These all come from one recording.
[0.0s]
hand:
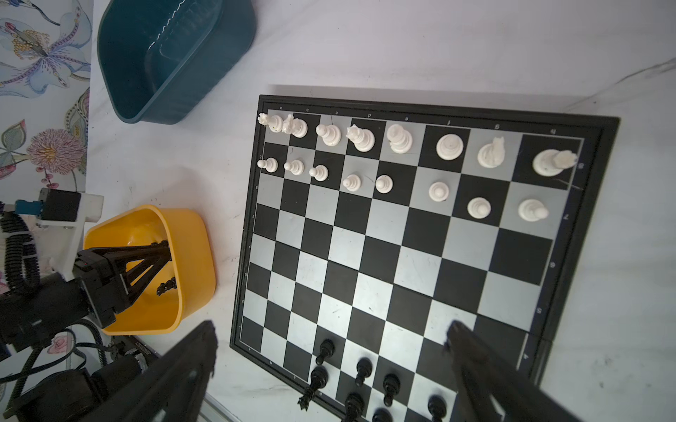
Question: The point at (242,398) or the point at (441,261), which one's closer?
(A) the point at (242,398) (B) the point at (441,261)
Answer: (B) the point at (441,261)

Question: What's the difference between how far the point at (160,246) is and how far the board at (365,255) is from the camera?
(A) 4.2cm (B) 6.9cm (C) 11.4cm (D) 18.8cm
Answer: (C) 11.4cm

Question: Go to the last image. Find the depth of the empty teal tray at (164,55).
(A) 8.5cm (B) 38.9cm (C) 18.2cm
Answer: (B) 38.9cm

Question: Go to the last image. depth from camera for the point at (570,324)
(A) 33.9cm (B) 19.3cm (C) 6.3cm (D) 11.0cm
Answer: (B) 19.3cm

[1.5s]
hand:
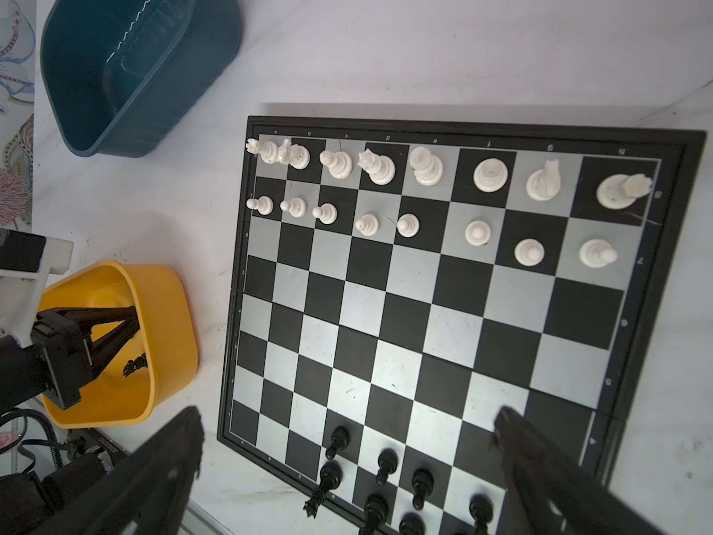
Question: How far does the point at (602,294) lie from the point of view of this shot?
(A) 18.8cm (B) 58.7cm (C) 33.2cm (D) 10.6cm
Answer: (A) 18.8cm

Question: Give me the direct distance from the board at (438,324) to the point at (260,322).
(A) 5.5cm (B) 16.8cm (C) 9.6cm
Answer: (B) 16.8cm

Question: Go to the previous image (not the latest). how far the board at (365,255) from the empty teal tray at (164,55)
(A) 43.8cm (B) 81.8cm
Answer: (A) 43.8cm

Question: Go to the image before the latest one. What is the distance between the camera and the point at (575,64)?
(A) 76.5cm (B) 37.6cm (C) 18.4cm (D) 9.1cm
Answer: (C) 18.4cm

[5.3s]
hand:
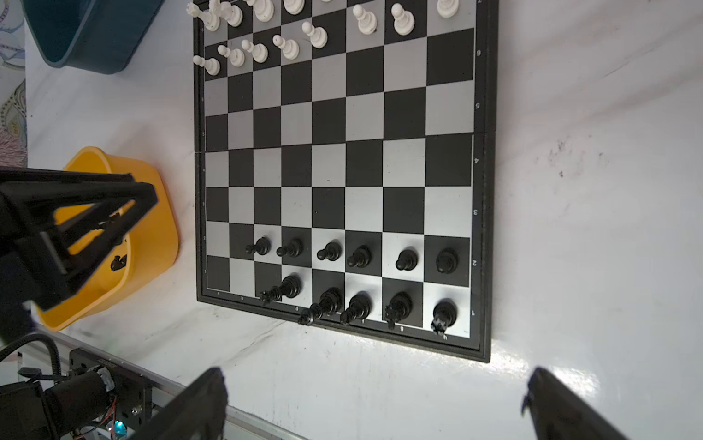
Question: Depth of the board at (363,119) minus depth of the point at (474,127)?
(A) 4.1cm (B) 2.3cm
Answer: (A) 4.1cm

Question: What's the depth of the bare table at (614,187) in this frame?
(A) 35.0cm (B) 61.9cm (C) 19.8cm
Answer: (C) 19.8cm

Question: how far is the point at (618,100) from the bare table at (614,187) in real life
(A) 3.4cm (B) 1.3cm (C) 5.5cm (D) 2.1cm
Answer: (C) 5.5cm

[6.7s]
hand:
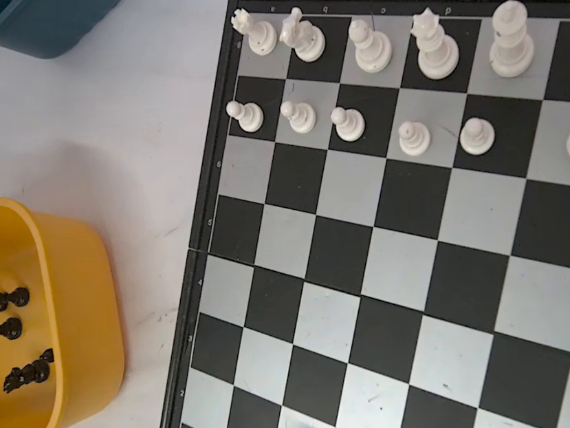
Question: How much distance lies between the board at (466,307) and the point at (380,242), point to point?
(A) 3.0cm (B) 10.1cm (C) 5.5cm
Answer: (C) 5.5cm

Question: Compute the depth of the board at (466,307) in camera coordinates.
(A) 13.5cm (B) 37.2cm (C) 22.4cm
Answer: (C) 22.4cm

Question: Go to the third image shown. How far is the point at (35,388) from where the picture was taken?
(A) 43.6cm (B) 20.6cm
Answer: (A) 43.6cm

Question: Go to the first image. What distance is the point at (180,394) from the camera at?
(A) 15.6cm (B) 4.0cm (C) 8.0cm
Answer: (C) 8.0cm

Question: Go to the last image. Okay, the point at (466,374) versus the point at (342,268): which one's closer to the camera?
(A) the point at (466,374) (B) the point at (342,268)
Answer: (A) the point at (466,374)

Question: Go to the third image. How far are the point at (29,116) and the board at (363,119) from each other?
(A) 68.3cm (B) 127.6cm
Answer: (A) 68.3cm

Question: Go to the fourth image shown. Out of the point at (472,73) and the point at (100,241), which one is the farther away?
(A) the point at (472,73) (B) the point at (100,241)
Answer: (B) the point at (100,241)

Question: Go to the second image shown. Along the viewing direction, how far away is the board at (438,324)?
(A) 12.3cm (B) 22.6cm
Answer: (B) 22.6cm

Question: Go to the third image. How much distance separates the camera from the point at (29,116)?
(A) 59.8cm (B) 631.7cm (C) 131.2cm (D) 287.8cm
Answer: (A) 59.8cm

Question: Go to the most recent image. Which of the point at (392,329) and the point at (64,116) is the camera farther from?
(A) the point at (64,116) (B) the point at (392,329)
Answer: (A) the point at (64,116)

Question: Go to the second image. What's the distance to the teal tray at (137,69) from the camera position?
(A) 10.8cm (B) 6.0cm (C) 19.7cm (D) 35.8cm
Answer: (D) 35.8cm

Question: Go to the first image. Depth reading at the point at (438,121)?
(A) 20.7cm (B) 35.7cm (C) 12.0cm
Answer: (A) 20.7cm

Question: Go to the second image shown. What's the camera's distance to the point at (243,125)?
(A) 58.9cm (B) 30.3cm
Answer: (B) 30.3cm

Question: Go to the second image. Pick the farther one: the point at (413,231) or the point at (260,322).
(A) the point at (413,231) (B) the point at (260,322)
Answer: (B) the point at (260,322)

